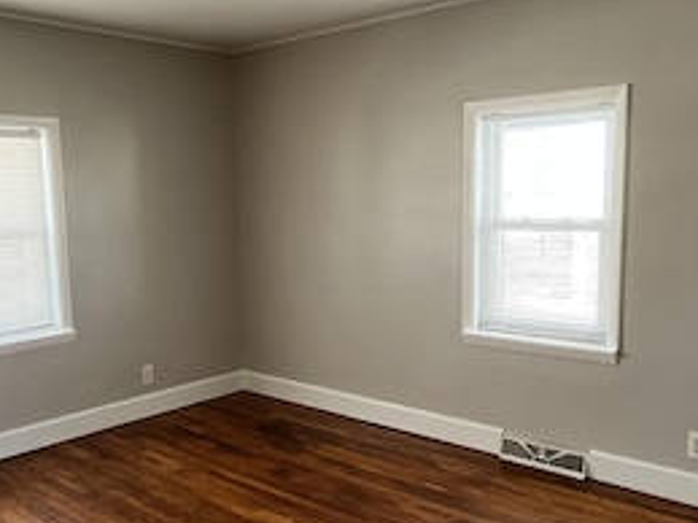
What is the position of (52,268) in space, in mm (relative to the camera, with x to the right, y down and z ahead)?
(-1837, 47, 4191)

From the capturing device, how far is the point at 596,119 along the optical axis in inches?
140

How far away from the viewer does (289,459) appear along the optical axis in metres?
3.91

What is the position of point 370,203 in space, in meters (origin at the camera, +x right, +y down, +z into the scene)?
(0.12, -0.36, 4.43)

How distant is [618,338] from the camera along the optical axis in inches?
137

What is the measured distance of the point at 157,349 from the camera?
475 cm

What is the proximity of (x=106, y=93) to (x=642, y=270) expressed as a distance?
3.29m

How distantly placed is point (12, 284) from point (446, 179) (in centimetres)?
263

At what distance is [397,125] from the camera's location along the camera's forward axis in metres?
4.25

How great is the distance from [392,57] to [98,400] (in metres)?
2.85

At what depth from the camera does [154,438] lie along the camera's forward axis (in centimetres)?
428

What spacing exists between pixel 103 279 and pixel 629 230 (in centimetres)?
312

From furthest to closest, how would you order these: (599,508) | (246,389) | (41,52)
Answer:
1. (246,389)
2. (41,52)
3. (599,508)

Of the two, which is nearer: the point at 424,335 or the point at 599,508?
the point at 599,508

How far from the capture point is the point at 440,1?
3.93 metres

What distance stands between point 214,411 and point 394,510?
196 cm

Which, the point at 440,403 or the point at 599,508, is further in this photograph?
the point at 440,403

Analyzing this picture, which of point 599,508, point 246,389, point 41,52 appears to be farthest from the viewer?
point 246,389

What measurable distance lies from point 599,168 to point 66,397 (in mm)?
3365

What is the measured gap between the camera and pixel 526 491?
3459 millimetres

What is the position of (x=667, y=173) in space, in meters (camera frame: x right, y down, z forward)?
(1.47, -0.40, 3.31)

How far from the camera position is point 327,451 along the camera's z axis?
4030mm

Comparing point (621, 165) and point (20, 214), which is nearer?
point (621, 165)
